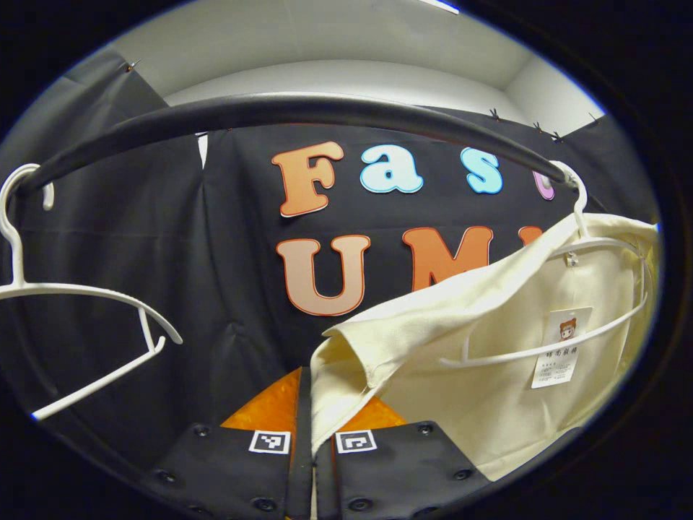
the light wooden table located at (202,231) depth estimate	not in view
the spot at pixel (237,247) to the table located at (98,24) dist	not in the image
